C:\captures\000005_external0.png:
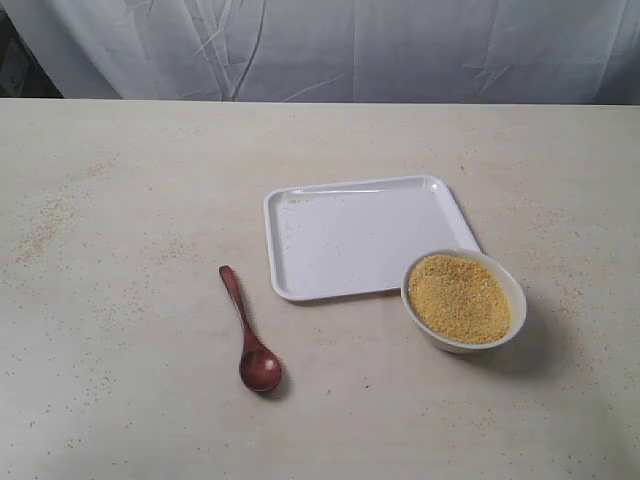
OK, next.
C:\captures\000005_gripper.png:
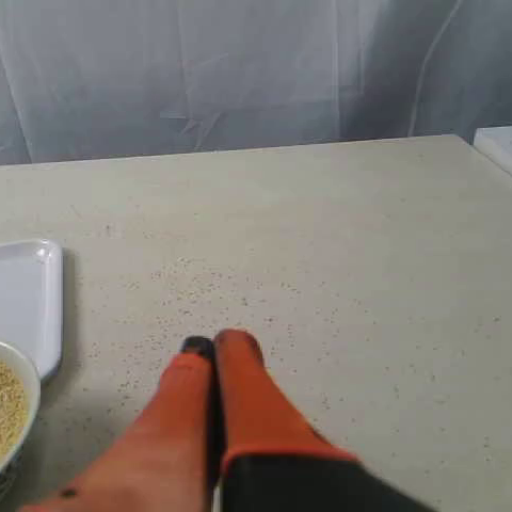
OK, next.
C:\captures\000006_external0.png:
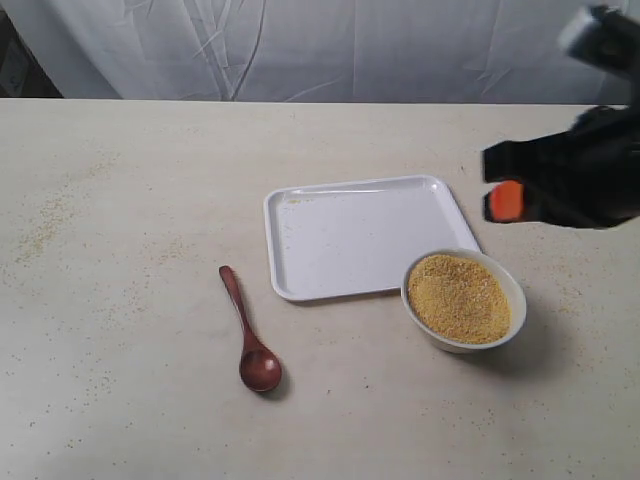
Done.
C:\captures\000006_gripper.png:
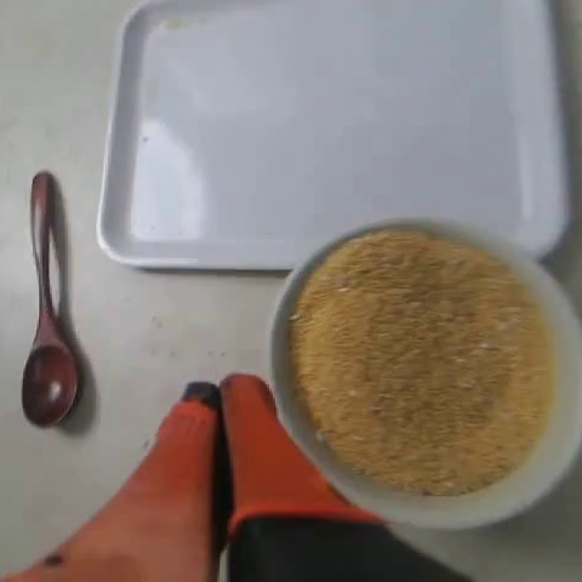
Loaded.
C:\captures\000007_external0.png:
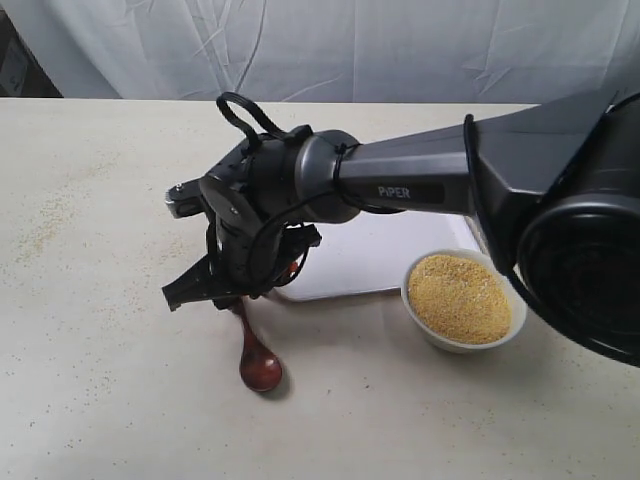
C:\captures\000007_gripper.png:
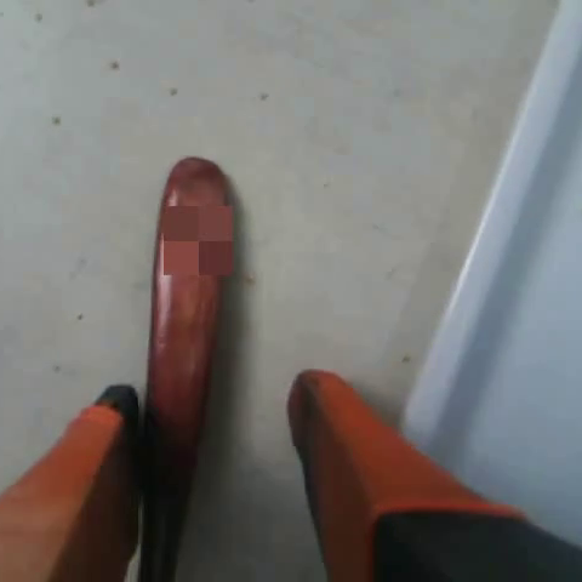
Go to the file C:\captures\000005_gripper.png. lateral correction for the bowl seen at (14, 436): 0.097 meters left.
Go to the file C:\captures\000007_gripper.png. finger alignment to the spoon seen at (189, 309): 0.006 meters left / 0.027 meters up.
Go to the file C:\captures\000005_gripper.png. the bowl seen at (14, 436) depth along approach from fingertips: 0.112 meters.
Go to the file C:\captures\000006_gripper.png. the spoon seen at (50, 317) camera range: 0.381 meters.
